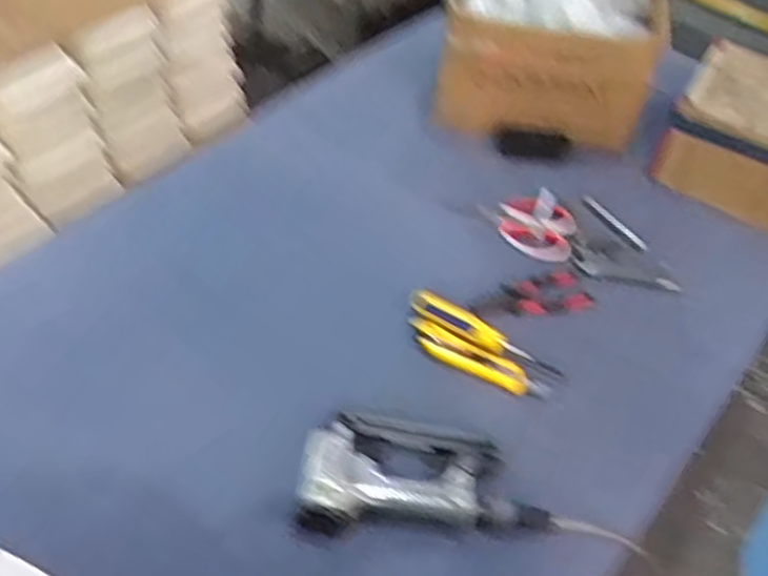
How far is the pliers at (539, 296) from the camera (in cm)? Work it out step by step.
Edge pixels: (471, 312), (582, 290)
Actual size across the line of sight ≈ 14.4 cm
Size in the image = sqrt((582 - 471)^2 + (312 - 290)^2) = 113 px
Focal length ≈ 740 px
Depth = focal length * actual size / size in the image = 740 * 14.4 / 113 = 94.3 cm
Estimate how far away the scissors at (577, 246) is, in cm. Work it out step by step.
Edge pixels: (497, 223), (680, 286)
Actual size across the line of sight ≈ 26.0 cm
Size in the image = sqrt((680 - 497)^2 + (286 - 223)^2) = 194 px
Depth = focal length * actual size / size in the image = 740 * 26.0 / 194 = 99.2 cm
